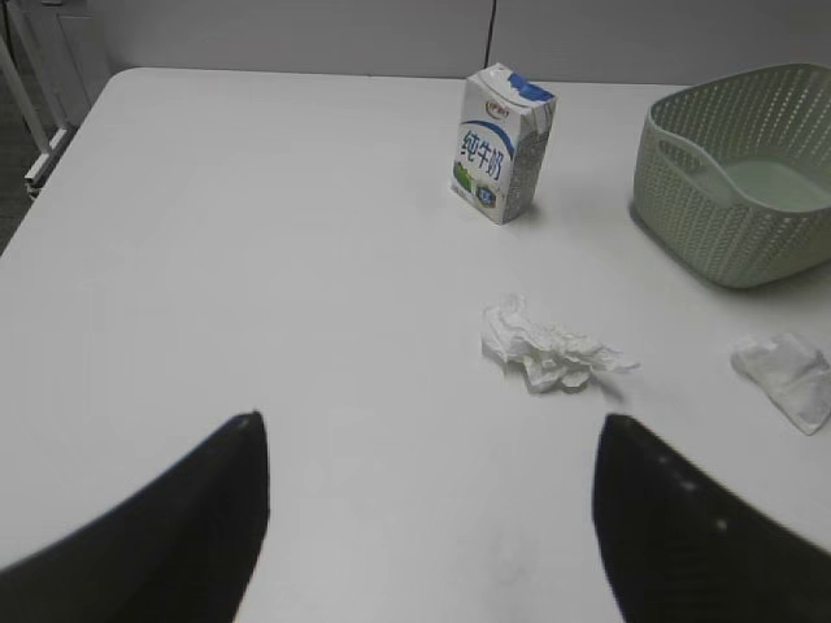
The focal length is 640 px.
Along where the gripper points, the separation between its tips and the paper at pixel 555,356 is 0.25 m.
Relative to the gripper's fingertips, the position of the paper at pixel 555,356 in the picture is higher.
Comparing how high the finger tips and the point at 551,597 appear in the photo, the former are higher.
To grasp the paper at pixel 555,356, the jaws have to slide right.
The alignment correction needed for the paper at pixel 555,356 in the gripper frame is 0.08 m right and 0.11 m down.
